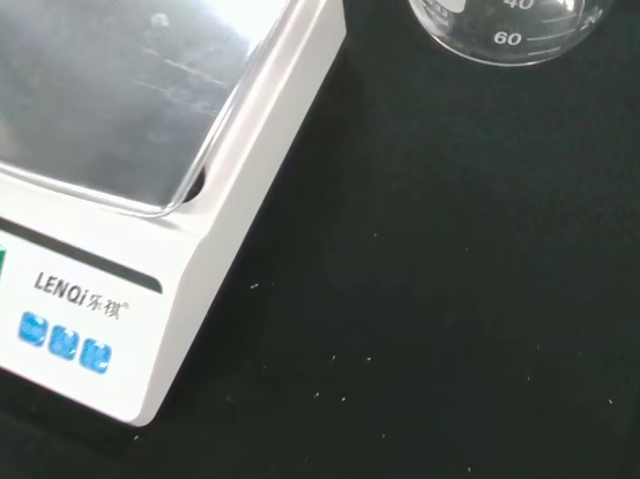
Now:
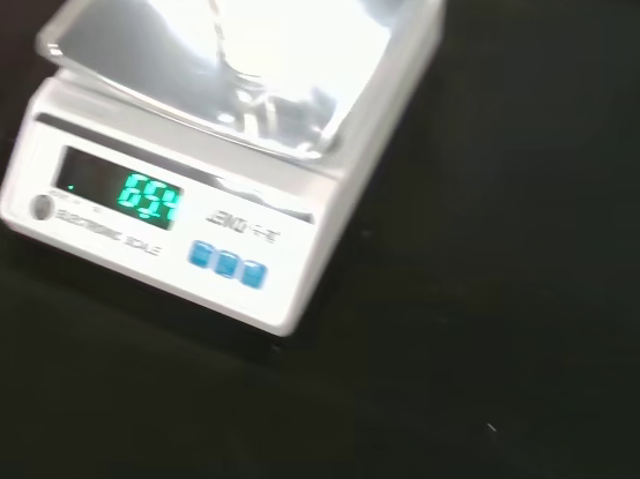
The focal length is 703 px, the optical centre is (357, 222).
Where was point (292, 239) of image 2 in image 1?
[139, 313]
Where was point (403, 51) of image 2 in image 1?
[288, 64]
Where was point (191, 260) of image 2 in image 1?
[21, 336]
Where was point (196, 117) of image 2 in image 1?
[17, 164]
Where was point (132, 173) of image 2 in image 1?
out of view
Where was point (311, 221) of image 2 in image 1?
[159, 290]
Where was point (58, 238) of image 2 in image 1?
out of view
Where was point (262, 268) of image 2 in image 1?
[106, 348]
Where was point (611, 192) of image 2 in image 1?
[553, 228]
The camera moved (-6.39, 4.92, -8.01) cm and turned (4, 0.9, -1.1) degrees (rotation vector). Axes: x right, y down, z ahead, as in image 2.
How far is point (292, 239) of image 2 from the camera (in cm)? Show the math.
Same point in image 1: (139, 313)
Lens distortion: small
Corrected for the turn = (139, 313) rotated by (-4, -0.9, 1.1) degrees = (122, 360)
Disparity in x = 122 - 292 = -170 px
Pixels from centre = 122 - 357 = -235 px
Depth = (focal length * move right - pixels from centre * move ahead) / disparity = (703 * (-6.39) - (-235) * (-8.01)) / (-170) = (-4492.17 - 1882.35) / (-170) = -6374.52 / (-170) = 37.5 cm
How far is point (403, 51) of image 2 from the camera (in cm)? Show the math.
Same point in image 1: (288, 64)
Lens distortion: small
Corrected for the turn = (288, 64) rotated by (-4, -0.9, 1.1) degrees = (280, 113)
Disparity in x = 280 - 403 = -123 px
Pixels from centre = 280 - 357 = -77 px
Depth = (focal length * move right - pixels from centre * move ahead) / disparity = (703 * (-6.39) - (-77) * (-8.01)) / (-123) = (-4492.17 - 616.77) / (-123) = -5108.94 / (-123) = 41.5 cm
